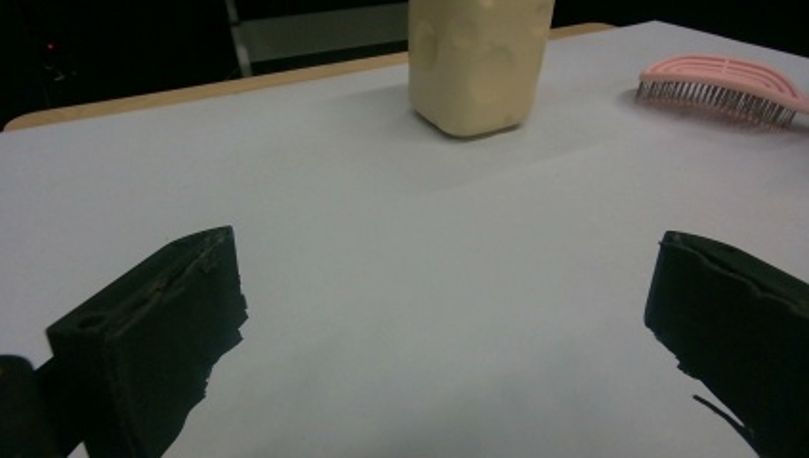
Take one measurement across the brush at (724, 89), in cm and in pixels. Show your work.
Actual span: about 4.8 cm
Edges: (719, 115), (731, 59)
Span in the image = sqrt((731 - 719)^2 + (115 - 59)^2) = 57 px
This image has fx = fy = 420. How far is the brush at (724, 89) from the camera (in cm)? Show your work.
Distance = focal length * actual span / span in the image = 420 * 4.8 / 57 = 35.4 cm
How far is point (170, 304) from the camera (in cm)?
6.6
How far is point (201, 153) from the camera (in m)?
0.305
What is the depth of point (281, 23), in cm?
159.2
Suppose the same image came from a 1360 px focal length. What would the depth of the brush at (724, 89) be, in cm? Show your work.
Distance = focal length * actual span / span in the image = 1360 * 4.8 / 57 = 114.5 cm
